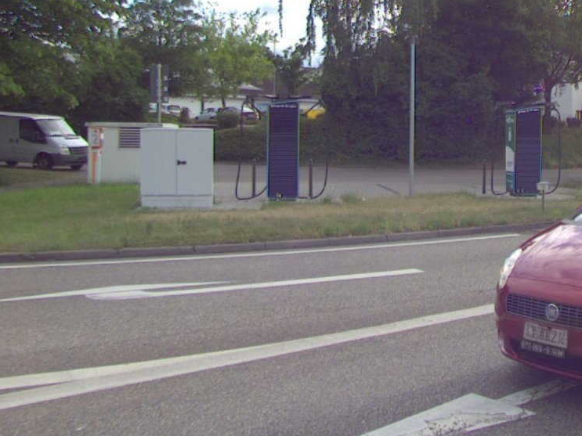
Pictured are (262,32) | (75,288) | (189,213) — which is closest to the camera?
(75,288)

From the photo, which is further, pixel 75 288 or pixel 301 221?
pixel 301 221

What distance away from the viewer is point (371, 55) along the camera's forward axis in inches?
1385

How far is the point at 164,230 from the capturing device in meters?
12.2

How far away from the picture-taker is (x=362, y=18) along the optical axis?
35.6 meters

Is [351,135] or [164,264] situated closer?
[164,264]

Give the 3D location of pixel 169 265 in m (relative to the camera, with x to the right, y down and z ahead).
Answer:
(-1.46, 0.55, 9.89)

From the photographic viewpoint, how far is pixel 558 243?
4.78 meters

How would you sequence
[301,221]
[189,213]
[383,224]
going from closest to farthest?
[383,224], [301,221], [189,213]

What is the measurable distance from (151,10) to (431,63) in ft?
68.3

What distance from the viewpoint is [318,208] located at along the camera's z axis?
15517 millimetres

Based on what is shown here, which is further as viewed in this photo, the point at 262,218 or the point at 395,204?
the point at 395,204

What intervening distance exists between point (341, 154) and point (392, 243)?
80.5ft

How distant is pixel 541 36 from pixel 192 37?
69.2 feet

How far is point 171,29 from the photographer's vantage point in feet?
155

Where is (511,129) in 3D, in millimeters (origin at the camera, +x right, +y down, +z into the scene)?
(5673, -2170, 19488)

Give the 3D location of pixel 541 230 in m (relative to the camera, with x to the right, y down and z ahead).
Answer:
(1.68, 0.09, 5.09)

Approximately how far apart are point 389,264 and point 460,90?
88.7 feet

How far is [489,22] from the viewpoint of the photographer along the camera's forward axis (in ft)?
118

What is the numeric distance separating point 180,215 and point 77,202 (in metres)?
3.58

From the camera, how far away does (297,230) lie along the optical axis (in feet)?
40.0

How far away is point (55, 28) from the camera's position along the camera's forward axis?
26.9m

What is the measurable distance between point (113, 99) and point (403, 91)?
44.0ft
